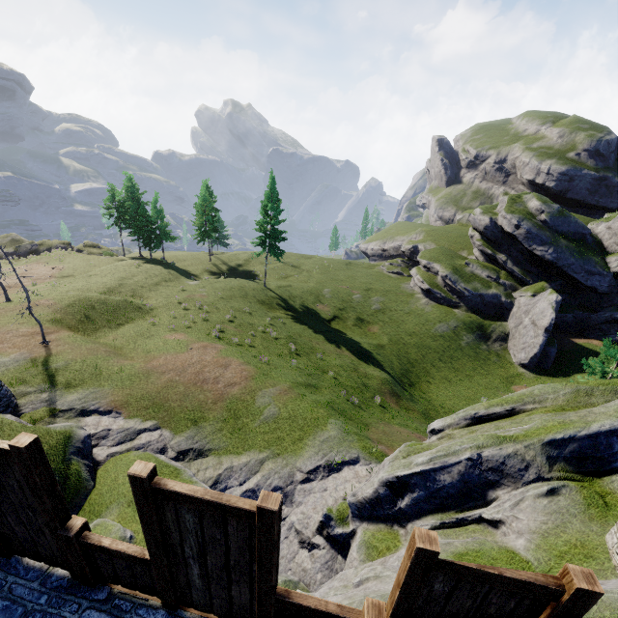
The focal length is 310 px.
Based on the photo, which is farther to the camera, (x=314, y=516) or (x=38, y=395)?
(x=38, y=395)

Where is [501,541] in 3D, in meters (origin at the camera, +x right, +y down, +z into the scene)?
(5.11, 6.17, 8.20)

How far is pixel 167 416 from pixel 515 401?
17.7 metres

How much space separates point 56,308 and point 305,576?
28.9 metres

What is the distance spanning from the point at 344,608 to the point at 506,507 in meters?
8.35

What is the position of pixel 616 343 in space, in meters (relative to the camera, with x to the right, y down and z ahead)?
(34.87, 3.89, 35.03)

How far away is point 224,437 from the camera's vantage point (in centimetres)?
1777

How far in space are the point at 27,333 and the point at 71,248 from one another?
44.9m

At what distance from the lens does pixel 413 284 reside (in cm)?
5000

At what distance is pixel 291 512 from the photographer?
14.2 meters

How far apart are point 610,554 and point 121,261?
60.1 meters

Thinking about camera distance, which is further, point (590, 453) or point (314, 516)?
point (314, 516)

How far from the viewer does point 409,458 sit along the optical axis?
10.9m

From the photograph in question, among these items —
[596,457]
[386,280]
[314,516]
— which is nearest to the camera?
[596,457]

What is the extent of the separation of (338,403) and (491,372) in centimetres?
2354

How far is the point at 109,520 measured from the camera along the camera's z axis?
39.3 ft

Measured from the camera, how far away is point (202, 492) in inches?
91.1

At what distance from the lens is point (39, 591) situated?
3.23 m

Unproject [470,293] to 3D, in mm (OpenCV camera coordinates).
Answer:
(22393, -2206, 42781)

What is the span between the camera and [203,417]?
18.8m

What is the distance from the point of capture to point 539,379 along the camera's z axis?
34.0 meters

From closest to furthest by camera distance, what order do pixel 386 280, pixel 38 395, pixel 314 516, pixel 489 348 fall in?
pixel 314 516 < pixel 38 395 < pixel 489 348 < pixel 386 280

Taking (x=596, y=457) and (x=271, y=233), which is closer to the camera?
(x=596, y=457)
